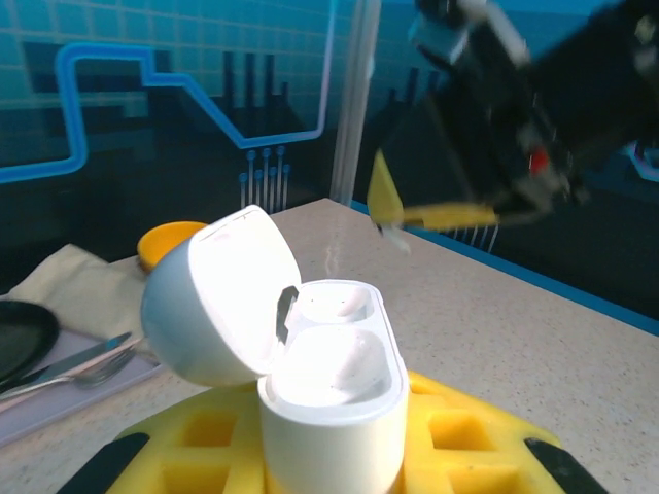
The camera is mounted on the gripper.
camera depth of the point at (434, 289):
0.62 m.
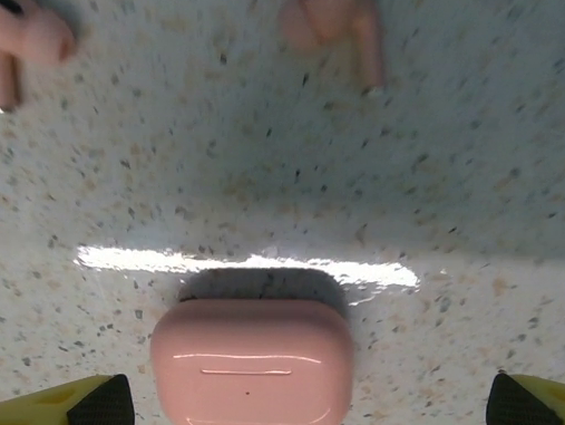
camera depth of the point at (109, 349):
0.15 m.
